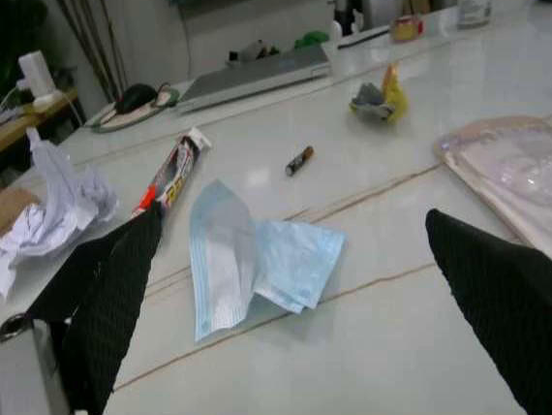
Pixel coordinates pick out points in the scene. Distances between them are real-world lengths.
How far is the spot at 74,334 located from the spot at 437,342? The Euclidean distance from the spot at 74,334 to the spot at 437,342 measures 18.5 cm.
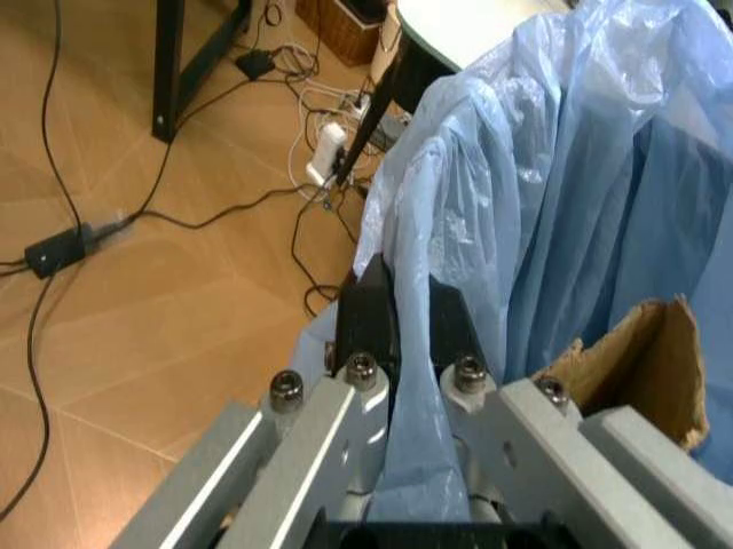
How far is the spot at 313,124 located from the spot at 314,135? The Euclidean distance from the spot at 313,124 to the spot at 314,135 measures 5.9 cm.
